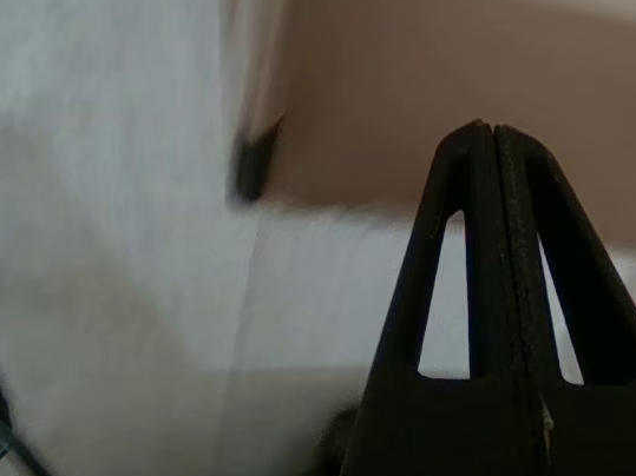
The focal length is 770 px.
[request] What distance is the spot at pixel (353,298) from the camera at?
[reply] Estimated at 36.7 cm.
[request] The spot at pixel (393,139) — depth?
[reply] The depth is 18.2 cm.
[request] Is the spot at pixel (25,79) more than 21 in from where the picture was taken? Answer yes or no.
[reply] no
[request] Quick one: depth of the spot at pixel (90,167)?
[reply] Around 29.6 cm.
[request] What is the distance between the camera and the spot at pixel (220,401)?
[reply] 41.1 cm from the camera.
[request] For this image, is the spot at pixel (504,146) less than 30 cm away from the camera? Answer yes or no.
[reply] yes
